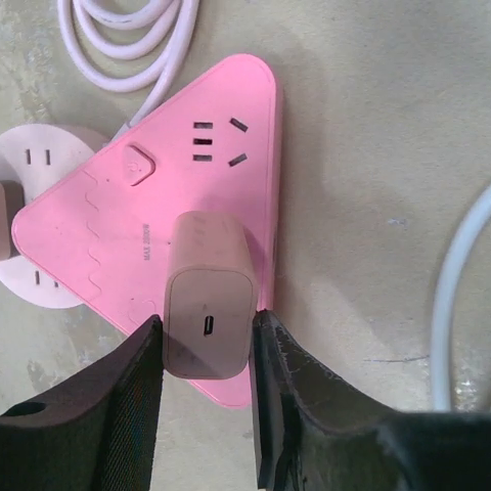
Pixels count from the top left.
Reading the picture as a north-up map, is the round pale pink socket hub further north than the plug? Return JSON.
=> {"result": "yes"}
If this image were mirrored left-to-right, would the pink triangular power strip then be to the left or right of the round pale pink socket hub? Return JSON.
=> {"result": "left"}
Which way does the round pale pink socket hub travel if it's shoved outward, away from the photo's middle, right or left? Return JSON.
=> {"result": "left"}
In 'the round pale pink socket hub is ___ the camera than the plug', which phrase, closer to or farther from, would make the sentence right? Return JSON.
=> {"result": "farther from"}
